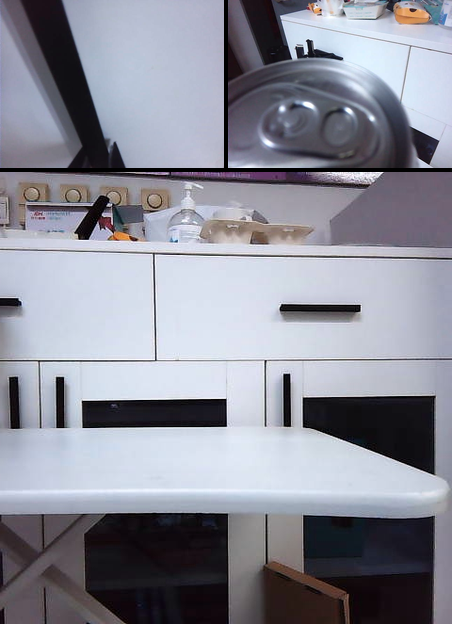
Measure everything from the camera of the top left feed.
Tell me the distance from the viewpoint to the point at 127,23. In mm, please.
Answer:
approx. 75 mm
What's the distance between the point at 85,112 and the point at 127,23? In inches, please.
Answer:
approx. 2.0 in
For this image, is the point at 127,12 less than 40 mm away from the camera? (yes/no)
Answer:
no
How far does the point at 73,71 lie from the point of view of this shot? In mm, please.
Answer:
approx. 76 mm
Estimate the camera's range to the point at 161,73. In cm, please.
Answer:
approx. 8.9 cm
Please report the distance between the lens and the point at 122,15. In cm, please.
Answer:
approx. 7.3 cm
